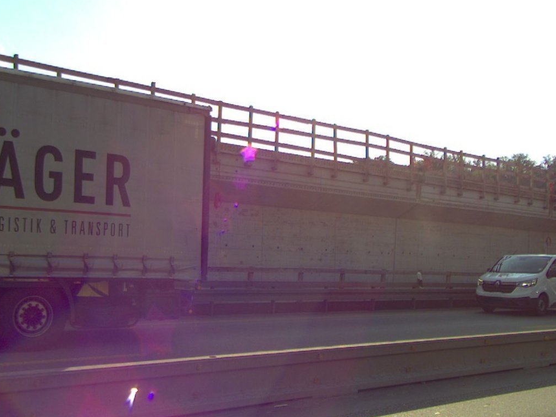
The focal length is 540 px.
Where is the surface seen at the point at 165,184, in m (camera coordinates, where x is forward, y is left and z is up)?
(8.99, 1.89, 0.38)

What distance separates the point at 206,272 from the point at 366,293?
8797 millimetres

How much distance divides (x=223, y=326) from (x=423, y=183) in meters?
14.8

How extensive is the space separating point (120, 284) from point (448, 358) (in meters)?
4.97

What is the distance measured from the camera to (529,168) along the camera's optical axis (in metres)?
28.1

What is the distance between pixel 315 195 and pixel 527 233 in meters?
15.3

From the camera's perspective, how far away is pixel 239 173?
1777cm

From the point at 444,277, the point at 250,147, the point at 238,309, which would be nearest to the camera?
the point at 238,309

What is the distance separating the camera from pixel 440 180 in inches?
942

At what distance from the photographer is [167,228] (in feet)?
29.4

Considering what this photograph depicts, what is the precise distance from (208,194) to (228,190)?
8.62 metres

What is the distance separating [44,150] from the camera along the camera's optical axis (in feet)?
25.6

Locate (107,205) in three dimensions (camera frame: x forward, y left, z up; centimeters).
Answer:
(834, 270, 6)

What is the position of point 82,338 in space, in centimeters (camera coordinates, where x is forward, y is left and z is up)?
(841, 320, -204)

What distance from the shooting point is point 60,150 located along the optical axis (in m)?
7.88

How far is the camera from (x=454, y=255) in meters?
26.2

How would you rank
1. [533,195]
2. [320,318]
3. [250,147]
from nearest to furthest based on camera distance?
[320,318] → [250,147] → [533,195]

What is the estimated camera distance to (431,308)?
17393 millimetres

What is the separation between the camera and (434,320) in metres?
13.7

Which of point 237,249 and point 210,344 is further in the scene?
point 237,249

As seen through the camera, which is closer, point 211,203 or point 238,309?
point 211,203

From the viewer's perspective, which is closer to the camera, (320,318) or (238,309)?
(320,318)

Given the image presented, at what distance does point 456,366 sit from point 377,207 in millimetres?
15736
